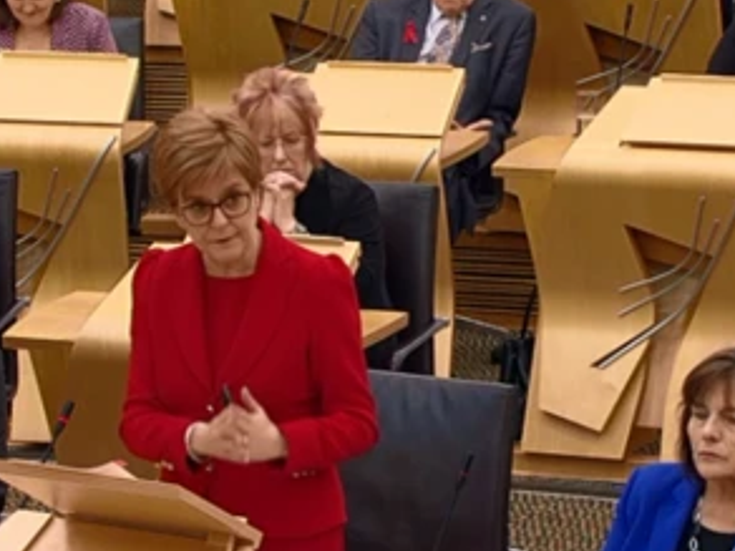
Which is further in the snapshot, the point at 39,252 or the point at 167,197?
the point at 39,252

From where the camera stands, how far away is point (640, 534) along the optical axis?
18.0ft

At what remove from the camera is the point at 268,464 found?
5.62 m

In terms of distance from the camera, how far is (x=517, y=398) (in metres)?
6.20

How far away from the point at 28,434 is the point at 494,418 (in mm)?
3631

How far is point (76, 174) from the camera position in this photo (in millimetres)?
9792

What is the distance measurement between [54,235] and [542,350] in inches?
43.8

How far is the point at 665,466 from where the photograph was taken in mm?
5519

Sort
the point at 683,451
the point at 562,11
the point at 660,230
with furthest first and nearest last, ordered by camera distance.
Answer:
the point at 562,11
the point at 660,230
the point at 683,451

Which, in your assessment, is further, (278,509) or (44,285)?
(44,285)

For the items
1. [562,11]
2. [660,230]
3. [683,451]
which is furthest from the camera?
[562,11]

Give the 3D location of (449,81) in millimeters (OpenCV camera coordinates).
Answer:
(163, -387, 9596)

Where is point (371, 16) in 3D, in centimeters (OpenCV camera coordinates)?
(1, -58, 1075)

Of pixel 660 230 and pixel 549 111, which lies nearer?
pixel 660 230

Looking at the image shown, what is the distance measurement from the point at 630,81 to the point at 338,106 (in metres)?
1.98

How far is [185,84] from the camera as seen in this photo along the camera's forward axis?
1295cm

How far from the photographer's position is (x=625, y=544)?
18.1 feet

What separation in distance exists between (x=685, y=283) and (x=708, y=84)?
393 millimetres

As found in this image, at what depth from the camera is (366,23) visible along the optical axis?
35.3 ft

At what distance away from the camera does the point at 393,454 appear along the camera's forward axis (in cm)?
626

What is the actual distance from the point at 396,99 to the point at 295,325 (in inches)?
159

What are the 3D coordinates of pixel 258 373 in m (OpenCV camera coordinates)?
(-0.13, 0.11, 5.62)

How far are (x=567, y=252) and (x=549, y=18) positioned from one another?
87.4 inches
